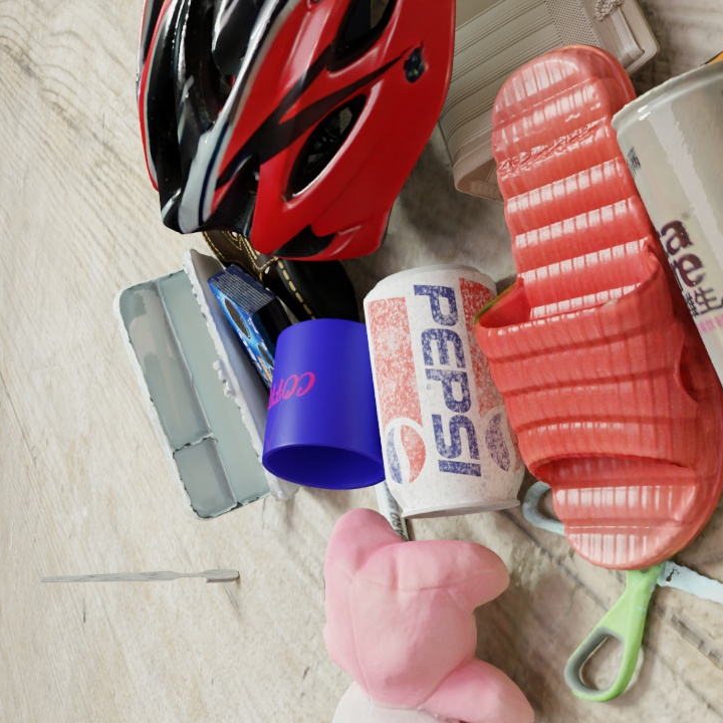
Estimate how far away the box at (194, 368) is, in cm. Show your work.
Endpoints: (189, 249), (278, 498)
Physical span ~ 20.7 cm
Span in the image = sqrt((278 - 189)**2 + (498 - 249)**2) = 264 px
Focal length ~ 920 px
Distance from the camera = focal length * physical span / span in the image = 920 * 20.7 / 264 = 72.1 cm
